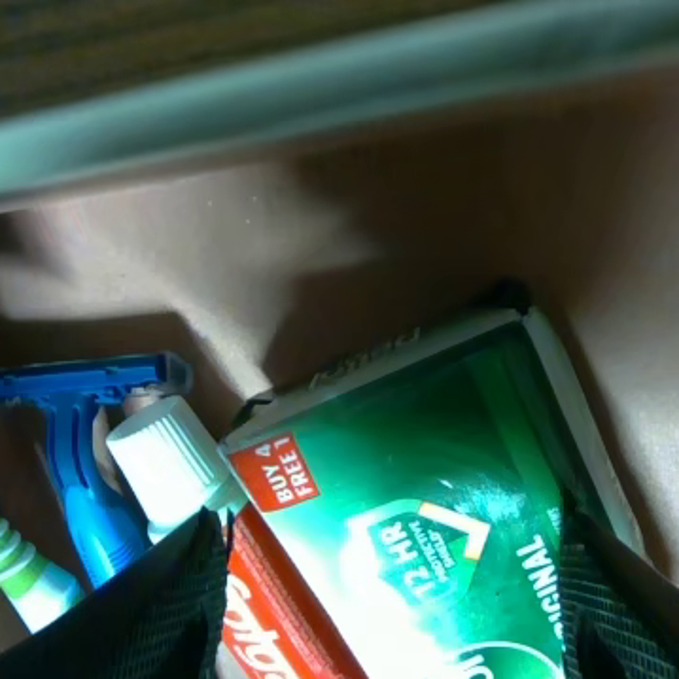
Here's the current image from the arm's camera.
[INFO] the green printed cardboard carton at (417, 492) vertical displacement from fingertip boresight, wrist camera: up: 1.1 cm
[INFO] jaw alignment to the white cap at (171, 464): left: 3.9 cm, then up: 0.5 cm
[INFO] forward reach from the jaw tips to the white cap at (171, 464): 1.9 cm
